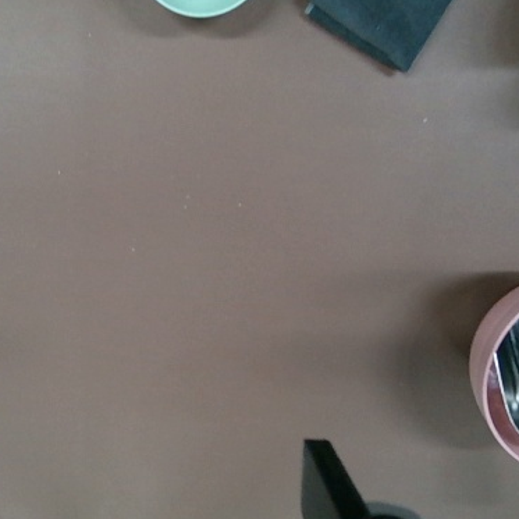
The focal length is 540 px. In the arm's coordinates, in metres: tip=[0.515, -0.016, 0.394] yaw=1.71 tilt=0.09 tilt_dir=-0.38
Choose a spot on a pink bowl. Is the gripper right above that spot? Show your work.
Pink bowl: at (501, 323)
Spot straight below the gripper: (185, 241)
Gap right in the picture ≈ 0.283 m
Gap up in the picture ≈ -0.065 m
Picture right, in the arm's axes = (cos(yaw), sin(yaw)) = (cos(1.71), sin(1.71)) = (-0.139, 0.990)
Picture up, in the arm's axes = (-sin(yaw), cos(yaw)) = (-0.990, -0.139)
Move = gap right × picture right + gap up × picture up = 0.283 × (-0.139, 0.990) + (-0.065) × (-0.990, -0.139) = (0.025, 0.289) m
Target = tip + move = (0.515, -0.016) + (0.025, 0.289) = (0.540, 0.273) m
Length of the move = √(0.025² + 0.289²) = 0.290 m
Lined up (within 0.02 m)? 0.290 ≥ 0.02, so no
